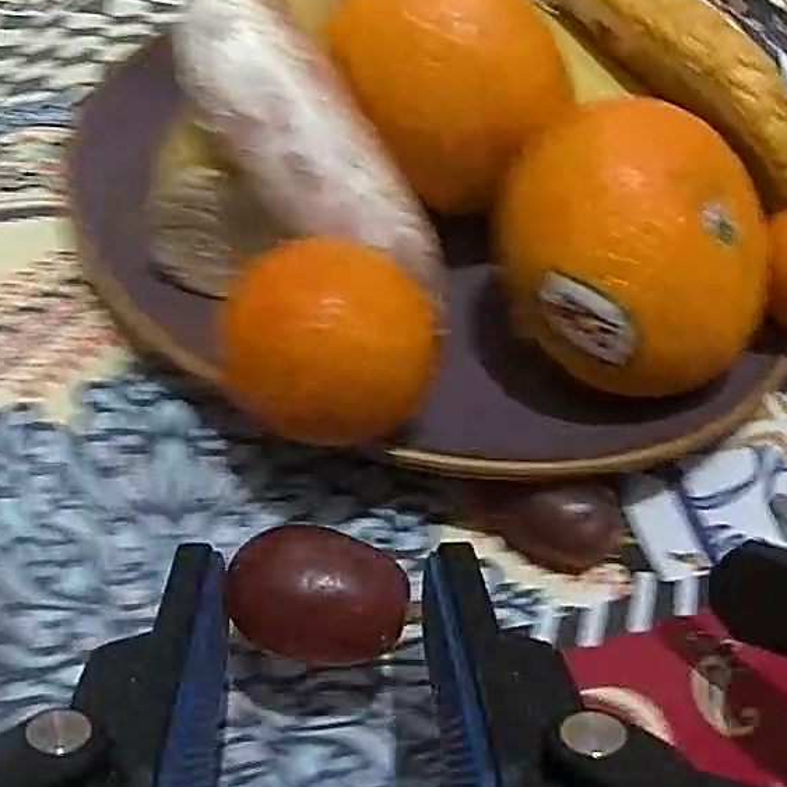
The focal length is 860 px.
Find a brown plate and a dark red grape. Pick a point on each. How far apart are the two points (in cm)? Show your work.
Brown plate: pixel (477, 448), depth ≈ 15.6 cm
Dark red grape: pixel (315, 593), depth ≈ 11.4 cm
Offset across the image ≈ 3.3 cm
Depth offset = 15.6 - 11.4 = 4.2 cm
Straight-line distance = sqrt(offset across the image^2 + depth offset^2) = sqrt(3.3^2 + 4.2^2) = 5.3 cm
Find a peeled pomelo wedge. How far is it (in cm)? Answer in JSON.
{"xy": [292, 136], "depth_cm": 15.4}
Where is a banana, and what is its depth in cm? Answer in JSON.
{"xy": [685, 69], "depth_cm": 19.3}
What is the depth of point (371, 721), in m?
0.134
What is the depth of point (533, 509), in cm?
15.8
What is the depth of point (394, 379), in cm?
13.7
